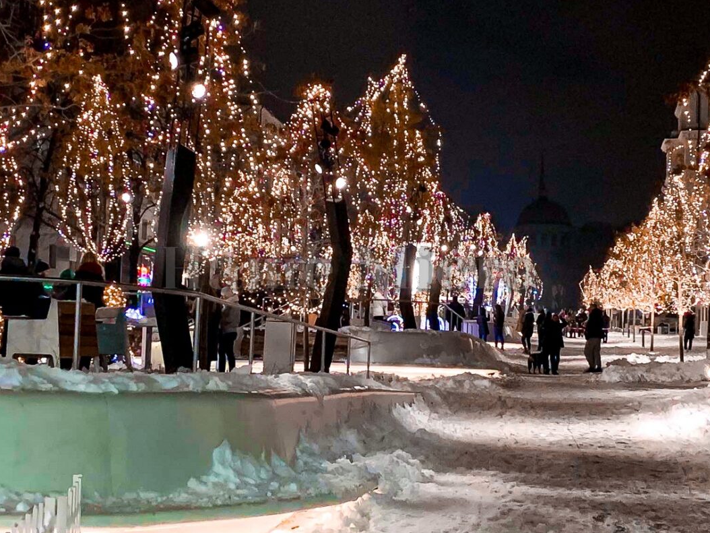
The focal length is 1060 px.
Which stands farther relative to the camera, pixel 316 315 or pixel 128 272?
pixel 128 272

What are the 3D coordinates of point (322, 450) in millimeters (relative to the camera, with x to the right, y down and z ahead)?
(-324, 1825, 10519)

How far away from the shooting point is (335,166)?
22.6 metres

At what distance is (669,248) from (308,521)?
4289cm

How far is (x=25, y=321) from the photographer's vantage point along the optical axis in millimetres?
10504

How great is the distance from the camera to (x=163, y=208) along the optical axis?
45.3ft

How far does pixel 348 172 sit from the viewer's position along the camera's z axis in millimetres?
41941

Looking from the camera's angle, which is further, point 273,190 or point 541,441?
point 273,190

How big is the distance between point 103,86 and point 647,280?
3047 centimetres

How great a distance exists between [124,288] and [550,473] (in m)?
5.11

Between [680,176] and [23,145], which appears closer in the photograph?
[23,145]

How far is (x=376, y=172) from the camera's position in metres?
40.8

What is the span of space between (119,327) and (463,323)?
1241 inches

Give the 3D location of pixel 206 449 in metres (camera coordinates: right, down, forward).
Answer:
(-1.17, 1.44, 8.33)

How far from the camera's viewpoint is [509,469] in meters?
11.7

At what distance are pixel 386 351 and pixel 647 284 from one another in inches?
937

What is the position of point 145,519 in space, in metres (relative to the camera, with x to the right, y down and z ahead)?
(-1.44, 1.74, 7.28)

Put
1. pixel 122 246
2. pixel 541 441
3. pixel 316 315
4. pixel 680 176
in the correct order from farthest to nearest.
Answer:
pixel 680 176
pixel 122 246
pixel 316 315
pixel 541 441

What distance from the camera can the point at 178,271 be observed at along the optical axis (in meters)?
13.2

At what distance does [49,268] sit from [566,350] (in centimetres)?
3816

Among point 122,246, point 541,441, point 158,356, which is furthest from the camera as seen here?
point 122,246

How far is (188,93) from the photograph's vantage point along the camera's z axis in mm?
14959

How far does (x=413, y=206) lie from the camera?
39.6 m
